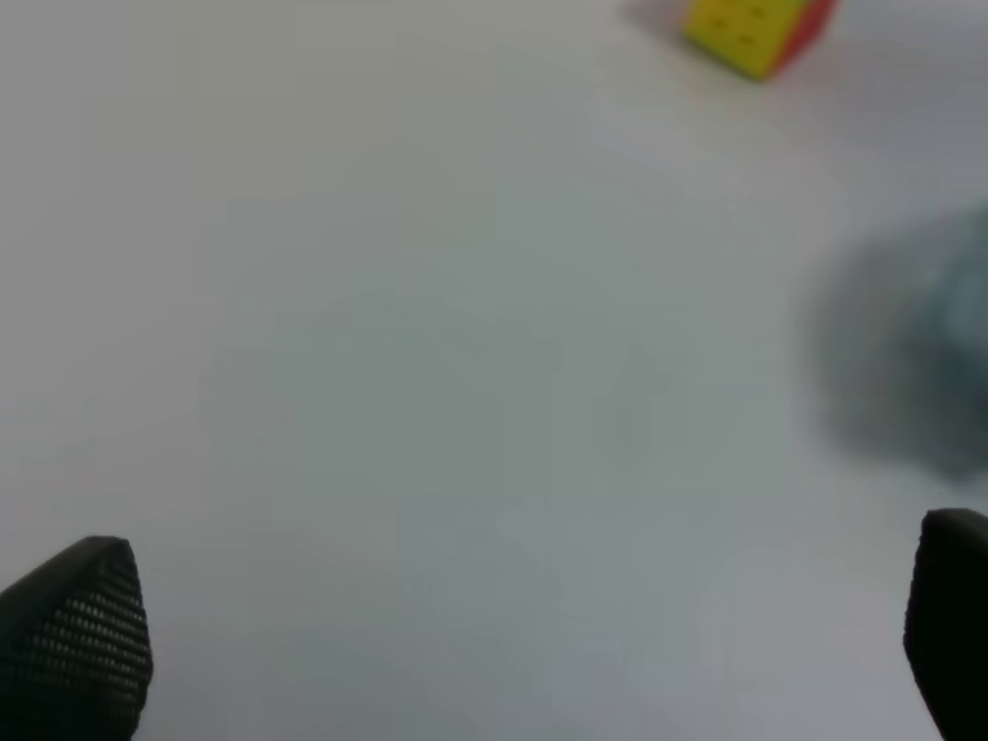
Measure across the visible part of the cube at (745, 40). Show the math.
Physical size ≈ 6.3 cm
Opposite edges: (692, 40), (814, 40)
Apparent size = 814 − 692 = 122 px
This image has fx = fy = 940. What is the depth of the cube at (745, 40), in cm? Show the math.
Distance from the camera = focal length × physical size ÷ apparent size = 940 × 6.3 ÷ 122 = 48.5 cm
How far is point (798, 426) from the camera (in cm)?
39.9
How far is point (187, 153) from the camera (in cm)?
46.2
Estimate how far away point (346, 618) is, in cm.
35.4
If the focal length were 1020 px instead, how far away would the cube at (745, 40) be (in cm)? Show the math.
Distance from the camera = focal length × physical size ÷ apparent size = 1020 × 6.3 ÷ 122 = 52.7 cm
